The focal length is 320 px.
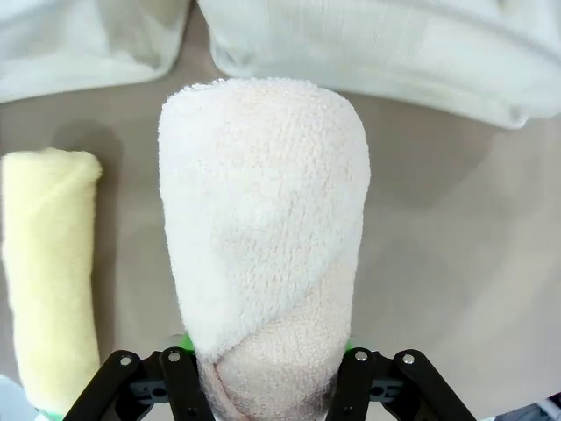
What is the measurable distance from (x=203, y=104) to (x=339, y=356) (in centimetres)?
8.8

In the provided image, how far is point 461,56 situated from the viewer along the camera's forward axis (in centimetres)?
16.1

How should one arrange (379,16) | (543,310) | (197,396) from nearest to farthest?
1. (197,396)
2. (379,16)
3. (543,310)

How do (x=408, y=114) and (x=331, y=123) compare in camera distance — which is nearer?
(x=331, y=123)

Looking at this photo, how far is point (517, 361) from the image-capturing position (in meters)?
0.26

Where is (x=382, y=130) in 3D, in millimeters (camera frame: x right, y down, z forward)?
(74, -63, 219)

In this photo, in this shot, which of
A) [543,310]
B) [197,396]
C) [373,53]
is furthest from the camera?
[543,310]

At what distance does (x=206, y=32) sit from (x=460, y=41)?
17.3 centimetres

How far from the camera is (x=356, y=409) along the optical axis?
0.08m

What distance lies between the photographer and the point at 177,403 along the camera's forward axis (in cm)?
7.3

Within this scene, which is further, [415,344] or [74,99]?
[415,344]

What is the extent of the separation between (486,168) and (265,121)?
0.23 metres

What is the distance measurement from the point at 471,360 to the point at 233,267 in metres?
0.30

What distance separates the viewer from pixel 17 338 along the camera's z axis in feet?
0.59

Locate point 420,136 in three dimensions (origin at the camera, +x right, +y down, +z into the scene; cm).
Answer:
(10.5, -6.0, 21.9)

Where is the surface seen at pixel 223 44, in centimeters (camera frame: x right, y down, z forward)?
(-4.0, -11.8, 19.5)

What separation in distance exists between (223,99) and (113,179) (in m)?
0.19

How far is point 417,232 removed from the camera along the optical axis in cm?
23.3

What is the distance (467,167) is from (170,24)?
255mm

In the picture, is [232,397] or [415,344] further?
[415,344]

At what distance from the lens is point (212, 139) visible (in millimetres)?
78

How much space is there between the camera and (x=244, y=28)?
16.6 centimetres

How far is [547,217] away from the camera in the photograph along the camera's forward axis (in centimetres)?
23.1
